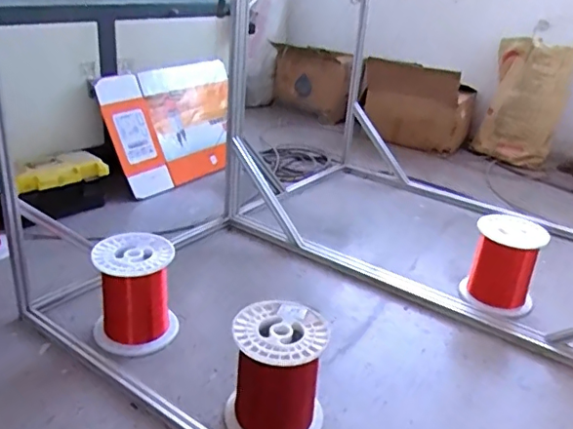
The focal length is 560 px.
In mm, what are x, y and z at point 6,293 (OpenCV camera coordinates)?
(-717, 204, 1405)

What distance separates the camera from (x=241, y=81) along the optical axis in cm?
181.8

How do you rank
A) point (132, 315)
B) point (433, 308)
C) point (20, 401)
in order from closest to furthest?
point (20, 401), point (132, 315), point (433, 308)

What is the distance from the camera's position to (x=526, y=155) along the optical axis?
2.695 m

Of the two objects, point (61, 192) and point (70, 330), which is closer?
point (70, 330)

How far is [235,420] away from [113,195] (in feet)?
3.730

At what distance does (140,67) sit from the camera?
220.7cm

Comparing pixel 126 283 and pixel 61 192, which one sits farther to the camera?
pixel 61 192

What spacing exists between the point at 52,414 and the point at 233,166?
103.3cm

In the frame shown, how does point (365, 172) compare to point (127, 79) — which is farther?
point (365, 172)

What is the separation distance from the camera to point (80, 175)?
74.42 inches

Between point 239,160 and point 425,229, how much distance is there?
2.415ft

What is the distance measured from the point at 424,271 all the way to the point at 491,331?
32.3 centimetres

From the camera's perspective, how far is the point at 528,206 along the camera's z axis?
249.8 cm

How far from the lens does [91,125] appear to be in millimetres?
2150

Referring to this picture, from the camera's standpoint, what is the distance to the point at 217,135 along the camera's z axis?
255.9cm

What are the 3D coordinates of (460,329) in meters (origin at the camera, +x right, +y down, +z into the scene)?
(0.480, 0.317, 1.551)

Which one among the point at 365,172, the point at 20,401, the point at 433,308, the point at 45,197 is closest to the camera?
the point at 20,401

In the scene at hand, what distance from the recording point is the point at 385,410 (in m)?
1.260

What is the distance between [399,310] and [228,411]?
62.8 centimetres

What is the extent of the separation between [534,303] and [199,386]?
101.2cm

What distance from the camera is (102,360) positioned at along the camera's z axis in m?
1.320

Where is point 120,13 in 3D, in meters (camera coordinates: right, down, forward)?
(-0.611, -0.742, 2.031)
